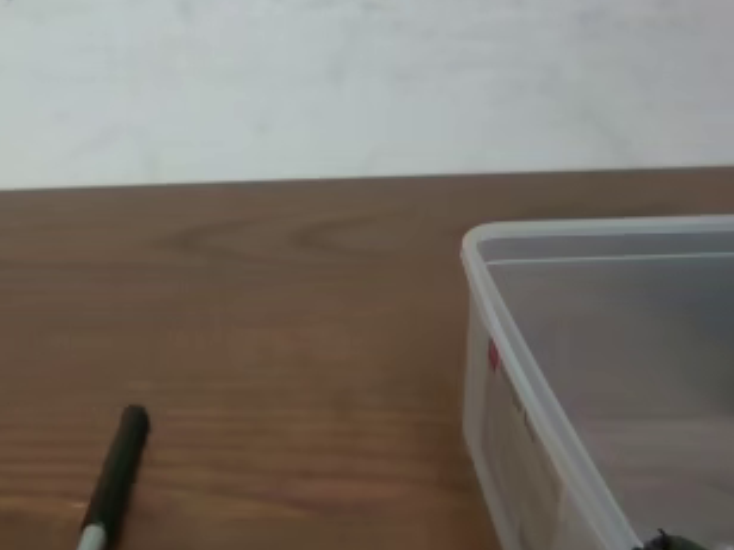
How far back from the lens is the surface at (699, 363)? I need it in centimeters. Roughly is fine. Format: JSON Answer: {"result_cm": 38}
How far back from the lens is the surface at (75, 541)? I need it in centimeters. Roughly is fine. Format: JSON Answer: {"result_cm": 30}
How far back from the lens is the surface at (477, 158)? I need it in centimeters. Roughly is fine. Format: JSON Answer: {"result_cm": 61}
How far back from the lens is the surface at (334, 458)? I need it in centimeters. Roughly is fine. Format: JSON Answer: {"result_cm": 35}
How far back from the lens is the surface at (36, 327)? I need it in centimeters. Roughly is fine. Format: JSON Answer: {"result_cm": 43}
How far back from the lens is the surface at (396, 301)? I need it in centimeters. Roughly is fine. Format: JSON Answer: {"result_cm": 47}
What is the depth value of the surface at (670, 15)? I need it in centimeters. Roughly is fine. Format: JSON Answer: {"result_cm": 58}
